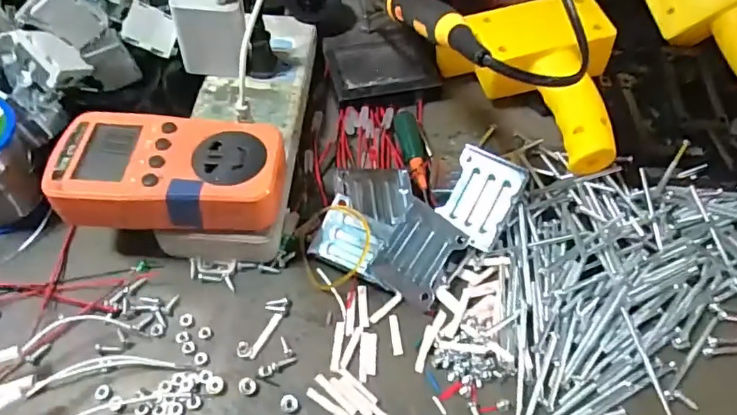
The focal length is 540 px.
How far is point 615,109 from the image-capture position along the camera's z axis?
423 mm

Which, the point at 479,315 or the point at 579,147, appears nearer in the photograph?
the point at 479,315

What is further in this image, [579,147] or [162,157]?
[579,147]

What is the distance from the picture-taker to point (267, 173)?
30.6 cm

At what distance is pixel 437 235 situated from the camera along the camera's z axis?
339 millimetres

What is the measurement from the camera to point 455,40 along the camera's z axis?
0.25 meters

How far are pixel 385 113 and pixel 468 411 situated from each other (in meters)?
0.23

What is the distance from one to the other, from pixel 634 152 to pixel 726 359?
158mm

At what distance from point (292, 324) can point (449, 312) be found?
9.5 centimetres

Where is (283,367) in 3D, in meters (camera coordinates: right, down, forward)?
(-0.048, 0.090, 0.304)

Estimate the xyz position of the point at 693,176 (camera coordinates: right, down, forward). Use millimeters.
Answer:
(243, -23, 404)

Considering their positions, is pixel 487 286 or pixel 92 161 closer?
pixel 92 161

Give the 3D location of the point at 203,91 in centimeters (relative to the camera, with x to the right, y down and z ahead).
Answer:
(-12.0, -8.5, 39.4)

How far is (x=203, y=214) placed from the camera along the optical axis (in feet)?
1.00

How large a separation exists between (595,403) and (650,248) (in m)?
0.12

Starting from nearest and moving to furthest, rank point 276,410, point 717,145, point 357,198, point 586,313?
point 276,410, point 586,313, point 357,198, point 717,145

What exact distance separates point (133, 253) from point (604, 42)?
1.221 feet

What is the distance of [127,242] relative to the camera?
34.6cm

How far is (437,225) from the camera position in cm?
34.1

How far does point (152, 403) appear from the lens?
0.945ft

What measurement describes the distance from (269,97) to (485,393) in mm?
248

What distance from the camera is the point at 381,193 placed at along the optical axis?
367mm

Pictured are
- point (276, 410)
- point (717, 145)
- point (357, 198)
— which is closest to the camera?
point (276, 410)
